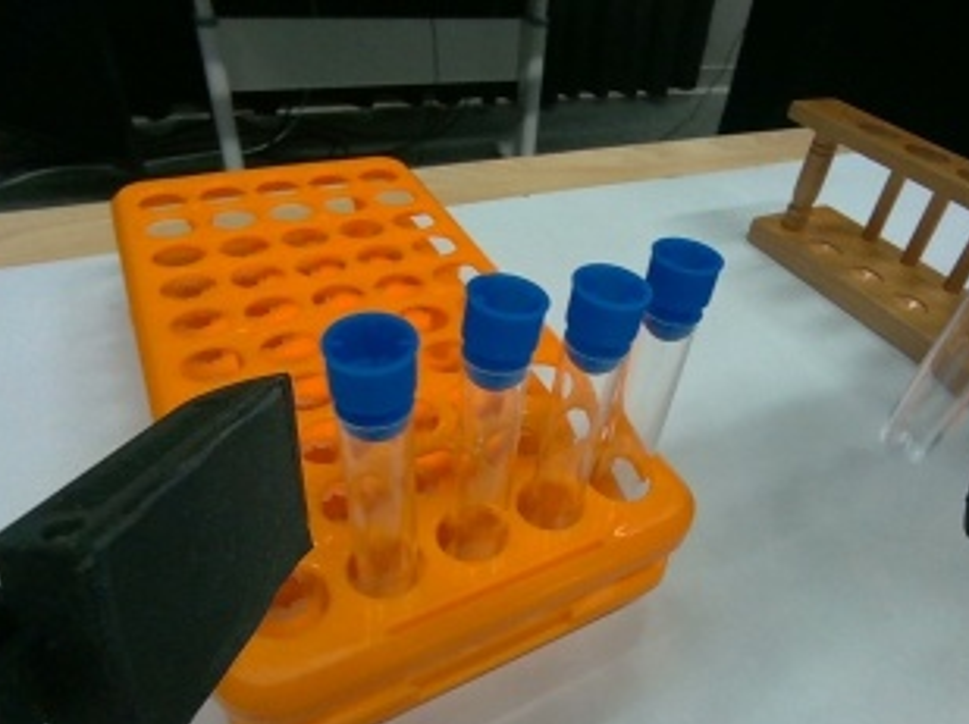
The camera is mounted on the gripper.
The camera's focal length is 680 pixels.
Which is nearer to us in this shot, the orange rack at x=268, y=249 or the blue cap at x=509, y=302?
blue cap
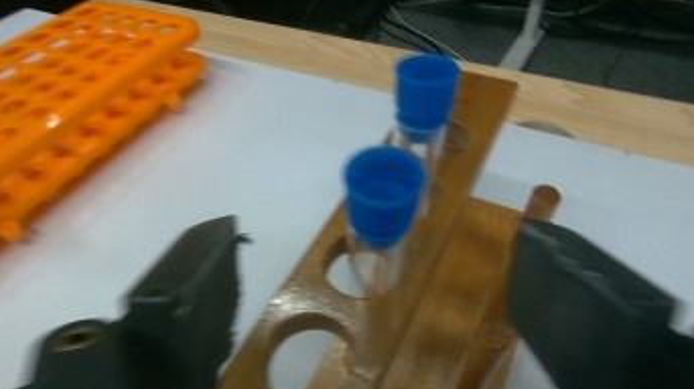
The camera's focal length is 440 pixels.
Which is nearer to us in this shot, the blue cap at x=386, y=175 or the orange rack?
blue cap
